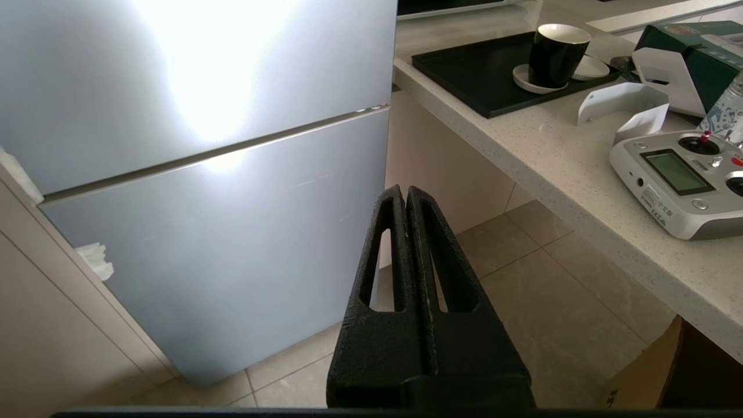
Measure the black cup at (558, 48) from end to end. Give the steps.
True size ≈ 11.7 cm
Opposite edges: (547, 87), (566, 25)
Size in the image = √((566 − 547)² + (87 − 25)²) = 65 px
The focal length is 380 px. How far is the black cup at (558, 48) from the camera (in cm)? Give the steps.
Distance = focal length × true size ÷ size in the image = 380 × 11.7 ÷ 65 = 68.4 cm
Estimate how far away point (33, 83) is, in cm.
45.3
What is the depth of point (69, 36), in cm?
44.2
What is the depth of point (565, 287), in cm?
139.7
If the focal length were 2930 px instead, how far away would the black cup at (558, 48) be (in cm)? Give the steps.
Distance = focal length × true size ÷ size in the image = 2930 × 11.7 ÷ 65 = 527.4 cm
